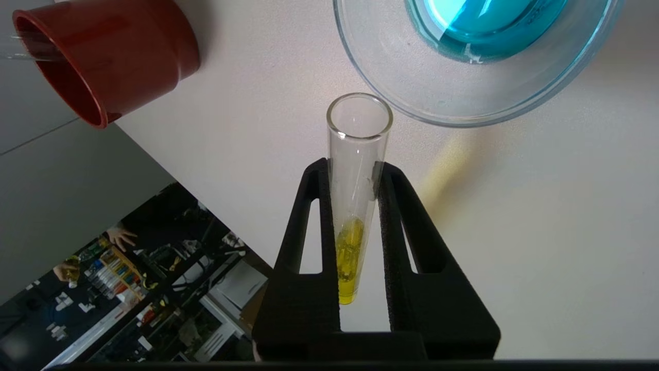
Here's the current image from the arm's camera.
more remote of the point at 608,228 and the point at 545,88 = The point at 608,228
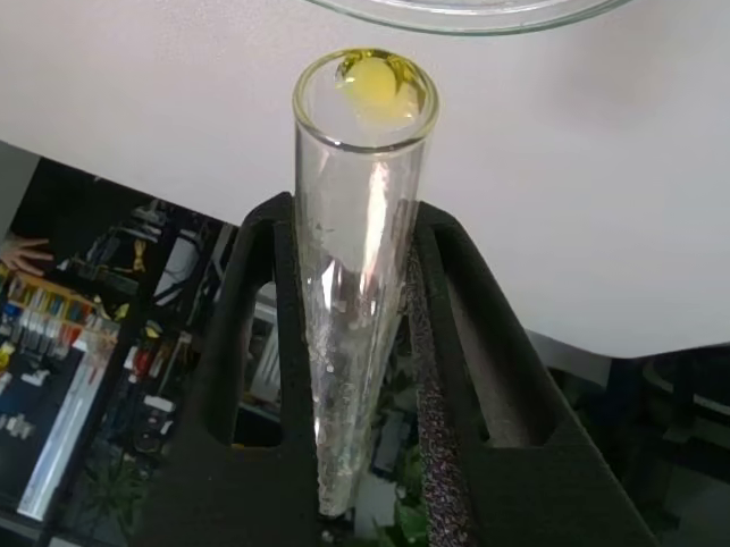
more remote of the point at 626,276 and the point at 639,444 = The point at 639,444
